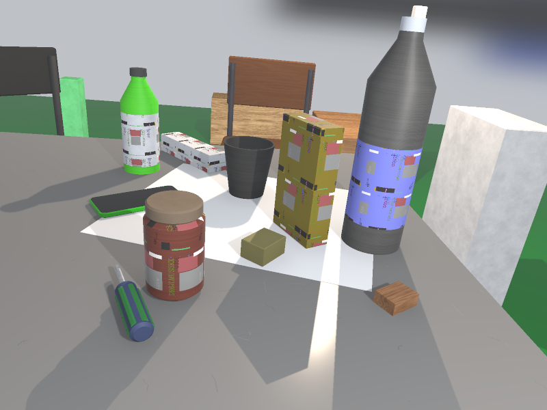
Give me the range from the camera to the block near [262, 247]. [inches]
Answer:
The block near [262, 247] has a depth from the camera of 21.3 inches.
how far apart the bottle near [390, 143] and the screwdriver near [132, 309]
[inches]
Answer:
The Euclidean distance from the bottle near [390, 143] to the screwdriver near [132, 309] measures 14.2 inches.
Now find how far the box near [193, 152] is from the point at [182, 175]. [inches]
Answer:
Measured in 3D, the distance from the point at [182, 175] to the box near [193, 152] is 2.8 inches.
